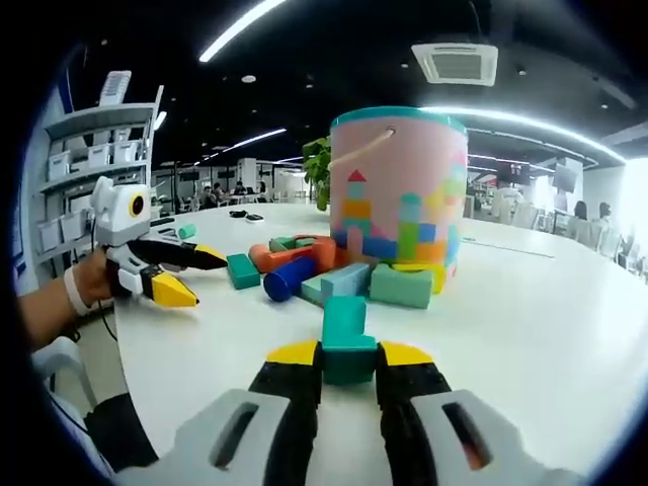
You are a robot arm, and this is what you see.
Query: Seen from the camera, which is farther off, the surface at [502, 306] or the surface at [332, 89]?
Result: surface at [332, 89]
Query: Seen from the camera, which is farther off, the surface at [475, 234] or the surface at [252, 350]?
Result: surface at [475, 234]
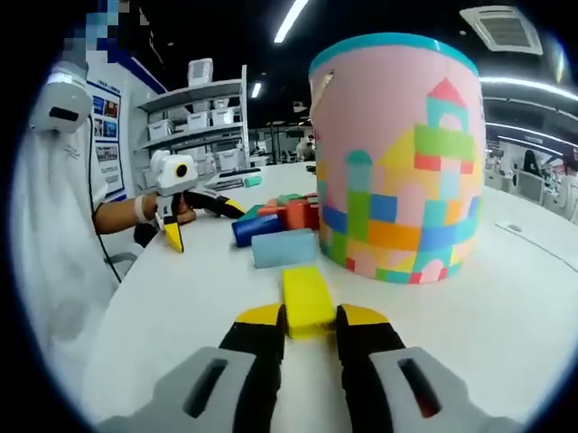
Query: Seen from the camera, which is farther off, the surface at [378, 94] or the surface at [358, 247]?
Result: surface at [358, 247]
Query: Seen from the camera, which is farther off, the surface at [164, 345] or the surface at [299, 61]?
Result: surface at [299, 61]
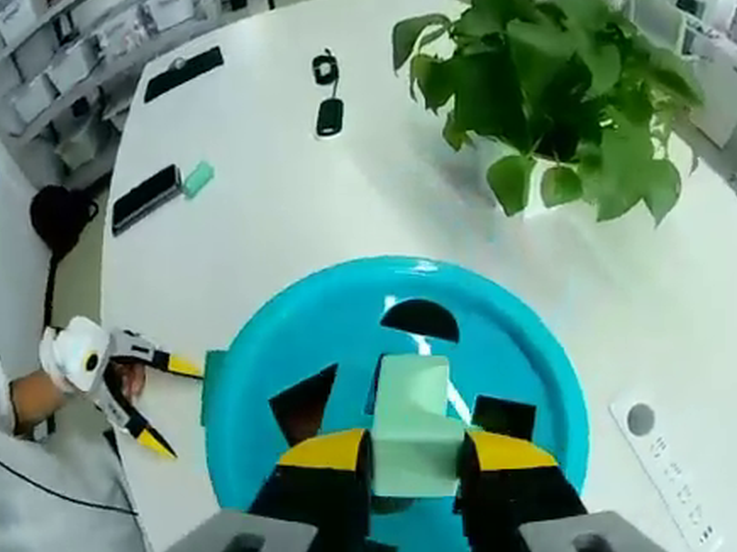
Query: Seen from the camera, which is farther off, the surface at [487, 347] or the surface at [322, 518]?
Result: surface at [487, 347]
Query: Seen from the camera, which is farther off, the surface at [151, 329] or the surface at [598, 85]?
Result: surface at [151, 329]
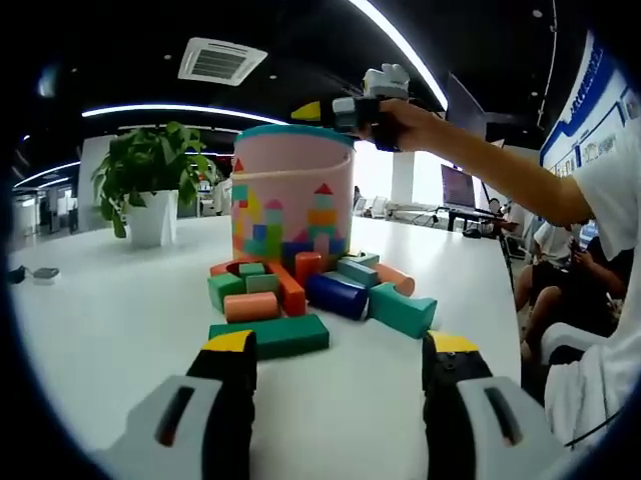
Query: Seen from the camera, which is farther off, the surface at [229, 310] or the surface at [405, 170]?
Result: surface at [405, 170]
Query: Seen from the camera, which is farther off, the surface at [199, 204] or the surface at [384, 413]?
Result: surface at [199, 204]
